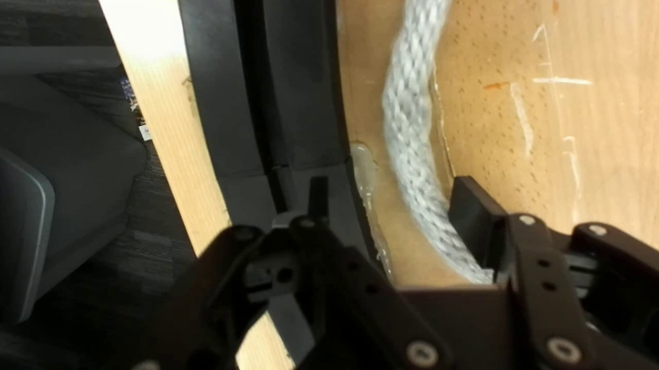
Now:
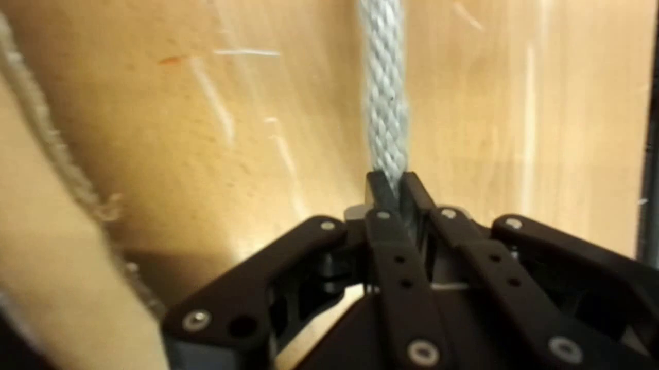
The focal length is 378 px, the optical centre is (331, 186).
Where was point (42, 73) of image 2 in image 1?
hidden
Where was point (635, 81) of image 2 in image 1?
out of view
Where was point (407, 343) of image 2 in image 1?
on the gripper
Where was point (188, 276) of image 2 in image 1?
hidden
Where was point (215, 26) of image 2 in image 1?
[539, 59]
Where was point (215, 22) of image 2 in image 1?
[540, 57]
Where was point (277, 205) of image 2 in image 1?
[554, 212]
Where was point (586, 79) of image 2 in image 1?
out of view
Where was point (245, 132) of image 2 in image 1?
[542, 146]
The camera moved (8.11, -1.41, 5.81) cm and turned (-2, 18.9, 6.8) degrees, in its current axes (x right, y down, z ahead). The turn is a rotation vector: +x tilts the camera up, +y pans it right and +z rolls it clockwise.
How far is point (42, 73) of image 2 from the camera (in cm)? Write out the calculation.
In image 1: hidden, so can't triangulate
Depth ~ 16.2 cm
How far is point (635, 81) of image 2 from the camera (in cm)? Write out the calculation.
In image 1: out of view, so can't triangulate
Depth ~ 19.5 cm
